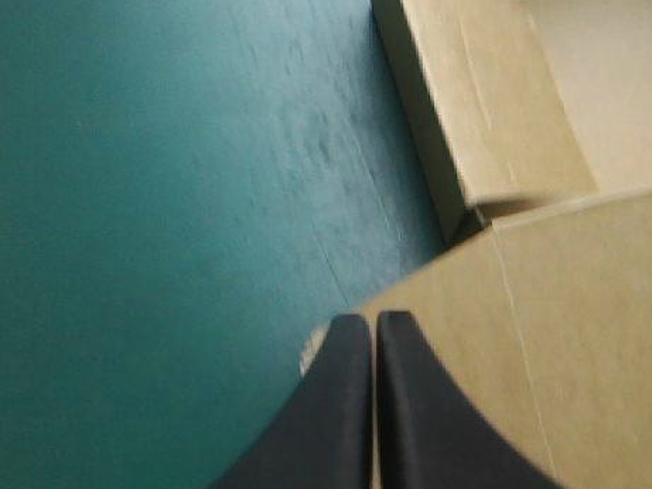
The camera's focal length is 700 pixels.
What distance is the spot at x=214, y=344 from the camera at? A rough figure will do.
0.40 m.
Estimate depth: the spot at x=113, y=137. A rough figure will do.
0.43 m.
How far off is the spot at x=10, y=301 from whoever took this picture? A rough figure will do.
0.41 m.
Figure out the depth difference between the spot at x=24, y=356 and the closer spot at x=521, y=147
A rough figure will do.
0.06 m.
